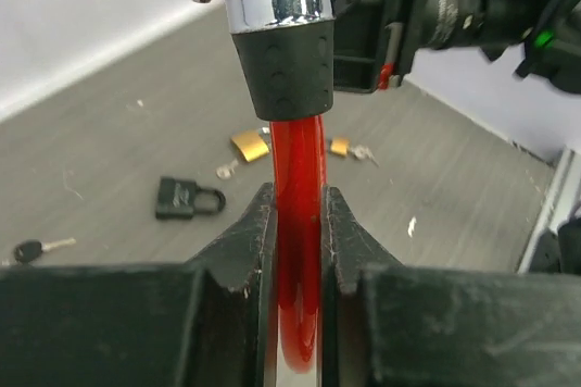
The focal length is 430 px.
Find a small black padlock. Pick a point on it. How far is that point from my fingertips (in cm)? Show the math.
Where the fingertips would meet: pixel (295, 194), depth ≈ 14.9 cm
Small black padlock: pixel (182, 198), depth ≈ 55.4 cm
Forward = object depth - fingertip depth = 55.4 - 14.9 = 40.5 cm
Right of the fingertips ≈ -15.3 cm
Down from the fingertips ≈ 5.2 cm
Straight-line distance = √(forward² + right² + down²) = √(40.5² + (-15.3)² + 5.2²) = 43.6 cm
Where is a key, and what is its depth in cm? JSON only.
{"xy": [33, 249], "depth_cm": 50.1}
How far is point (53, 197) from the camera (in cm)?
55.0
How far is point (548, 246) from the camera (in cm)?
61.5
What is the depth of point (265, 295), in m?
0.086
